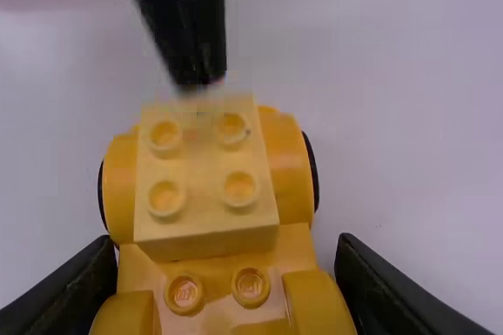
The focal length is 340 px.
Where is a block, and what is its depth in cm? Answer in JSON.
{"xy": [205, 204], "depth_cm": 7.7}
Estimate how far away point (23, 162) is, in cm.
13.2
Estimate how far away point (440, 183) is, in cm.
11.5
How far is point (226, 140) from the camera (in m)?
0.082
